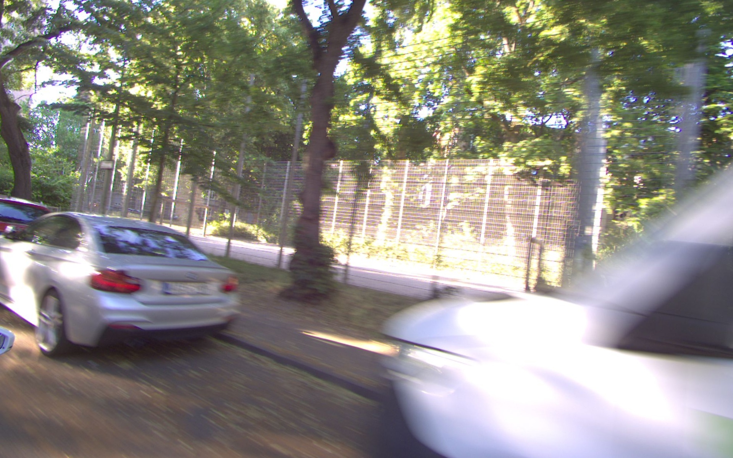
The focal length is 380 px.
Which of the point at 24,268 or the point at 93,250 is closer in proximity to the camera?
the point at 93,250

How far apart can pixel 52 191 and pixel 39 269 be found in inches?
1030

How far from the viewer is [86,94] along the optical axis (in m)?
10.0

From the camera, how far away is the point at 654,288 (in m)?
1.26

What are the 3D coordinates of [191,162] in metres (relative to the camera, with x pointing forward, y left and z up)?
(12.27, 5.76, 2.41)

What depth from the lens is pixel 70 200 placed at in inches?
966

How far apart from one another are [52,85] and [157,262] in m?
10.1

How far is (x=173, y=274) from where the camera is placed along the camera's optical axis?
12.5 ft

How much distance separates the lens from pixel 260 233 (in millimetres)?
29240

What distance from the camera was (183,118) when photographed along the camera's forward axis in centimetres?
1022

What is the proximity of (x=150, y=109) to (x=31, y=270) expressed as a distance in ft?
21.9

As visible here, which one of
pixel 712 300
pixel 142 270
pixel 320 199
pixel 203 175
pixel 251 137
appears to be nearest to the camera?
pixel 712 300

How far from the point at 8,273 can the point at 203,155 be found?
8227 mm

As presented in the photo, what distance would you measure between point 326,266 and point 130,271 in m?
4.39

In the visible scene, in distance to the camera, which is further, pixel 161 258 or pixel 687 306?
pixel 161 258

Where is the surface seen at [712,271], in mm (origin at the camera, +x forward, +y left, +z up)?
(1109, -1013, -93)

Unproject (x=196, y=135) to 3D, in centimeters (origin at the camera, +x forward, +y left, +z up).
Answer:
(1076, 489, 286)

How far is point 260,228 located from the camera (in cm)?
2947

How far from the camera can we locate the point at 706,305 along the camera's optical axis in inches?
42.8

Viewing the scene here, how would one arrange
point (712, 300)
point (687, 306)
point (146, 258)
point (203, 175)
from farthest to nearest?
point (203, 175), point (146, 258), point (687, 306), point (712, 300)

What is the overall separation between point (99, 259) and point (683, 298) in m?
4.38

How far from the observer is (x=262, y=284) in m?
8.58

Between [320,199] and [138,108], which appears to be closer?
[320,199]
